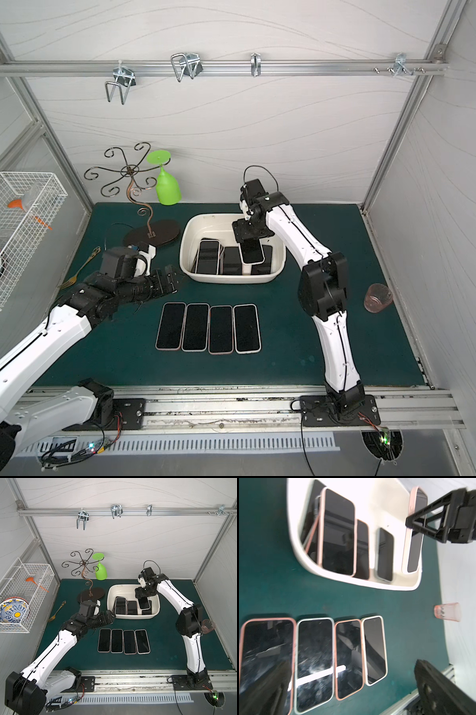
Horizontal alignment with the pink-cased phone at (415,539) requires moving which way, left or right? Tell me briefly.
That's right.
How far past the fingertips, in the pointing direction, is the pink-cased phone at (415,539) (cm)? Round it. Tell me briefly.
22 cm more.
in the cam frame, jaws up or down toward the pink-cased phone at (415,539)
Tell me briefly.
It's up.
